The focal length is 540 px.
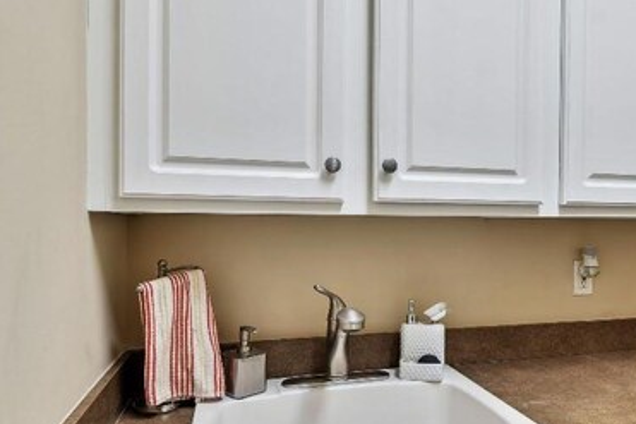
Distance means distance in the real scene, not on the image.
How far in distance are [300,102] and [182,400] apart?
0.69 m

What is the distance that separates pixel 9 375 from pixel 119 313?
649mm

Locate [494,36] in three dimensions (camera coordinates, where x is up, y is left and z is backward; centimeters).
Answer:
(39, -40, -118)

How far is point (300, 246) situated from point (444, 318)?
1.49 ft

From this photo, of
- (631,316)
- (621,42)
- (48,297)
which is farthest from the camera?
(631,316)

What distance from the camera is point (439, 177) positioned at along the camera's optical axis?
1.16 metres

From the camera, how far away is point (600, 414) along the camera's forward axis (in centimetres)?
106

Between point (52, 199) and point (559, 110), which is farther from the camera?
point (559, 110)

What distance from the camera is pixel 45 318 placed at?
2.62ft

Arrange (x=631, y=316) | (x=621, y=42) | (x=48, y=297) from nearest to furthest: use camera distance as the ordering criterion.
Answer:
1. (x=48, y=297)
2. (x=621, y=42)
3. (x=631, y=316)

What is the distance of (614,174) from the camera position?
124cm

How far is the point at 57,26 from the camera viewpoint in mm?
889

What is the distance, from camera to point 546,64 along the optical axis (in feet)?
3.95

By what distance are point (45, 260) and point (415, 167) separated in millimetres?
681

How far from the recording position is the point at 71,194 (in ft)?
3.11

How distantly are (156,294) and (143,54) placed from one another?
475mm

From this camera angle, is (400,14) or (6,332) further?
(400,14)

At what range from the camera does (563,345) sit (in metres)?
1.56

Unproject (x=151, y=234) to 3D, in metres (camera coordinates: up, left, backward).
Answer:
(-0.06, 0.39, -1.39)

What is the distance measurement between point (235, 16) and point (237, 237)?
0.55m

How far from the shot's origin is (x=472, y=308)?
152 centimetres

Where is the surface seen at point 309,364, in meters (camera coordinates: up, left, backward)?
(-0.39, 0.02, -1.42)
